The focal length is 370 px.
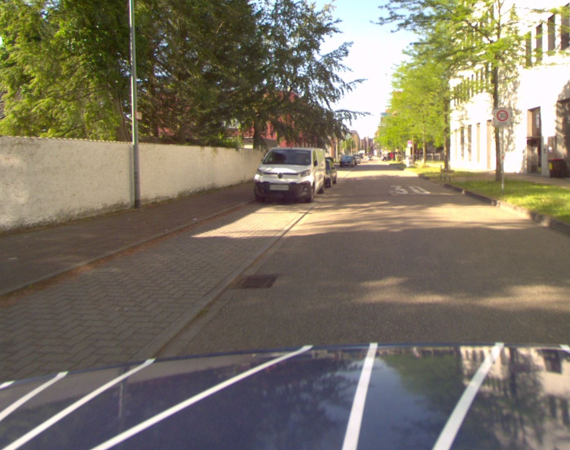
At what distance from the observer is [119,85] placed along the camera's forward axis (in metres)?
13.0

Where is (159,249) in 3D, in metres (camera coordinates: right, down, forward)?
(-2.06, 0.36, 7.42)

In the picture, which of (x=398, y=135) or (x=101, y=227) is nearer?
(x=101, y=227)

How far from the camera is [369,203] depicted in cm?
1261

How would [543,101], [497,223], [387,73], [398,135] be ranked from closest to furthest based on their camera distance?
[497,223] < [543,101] < [387,73] < [398,135]

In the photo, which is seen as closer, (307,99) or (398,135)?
(307,99)

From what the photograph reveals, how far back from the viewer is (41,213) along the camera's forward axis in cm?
858

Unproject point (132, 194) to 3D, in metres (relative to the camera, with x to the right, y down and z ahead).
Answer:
(-3.76, -0.89, 10.92)

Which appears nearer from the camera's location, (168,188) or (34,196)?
(34,196)

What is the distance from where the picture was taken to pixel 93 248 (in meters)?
7.32

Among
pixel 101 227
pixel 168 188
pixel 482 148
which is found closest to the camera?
pixel 101 227

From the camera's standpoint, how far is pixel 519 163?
22.3 metres

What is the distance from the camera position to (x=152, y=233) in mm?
8484

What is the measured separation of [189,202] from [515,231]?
9.92 meters

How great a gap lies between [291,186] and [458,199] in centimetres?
609

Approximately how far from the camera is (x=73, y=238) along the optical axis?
817 cm

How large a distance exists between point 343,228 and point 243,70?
8720 mm

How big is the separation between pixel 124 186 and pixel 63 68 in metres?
6.09

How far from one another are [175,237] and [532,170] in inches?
882

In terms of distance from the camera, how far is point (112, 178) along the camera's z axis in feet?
33.9

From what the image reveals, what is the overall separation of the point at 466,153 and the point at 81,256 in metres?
37.2

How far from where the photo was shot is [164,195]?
12549 millimetres

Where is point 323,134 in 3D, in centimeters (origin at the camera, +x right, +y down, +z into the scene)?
(248, -553, 2244)
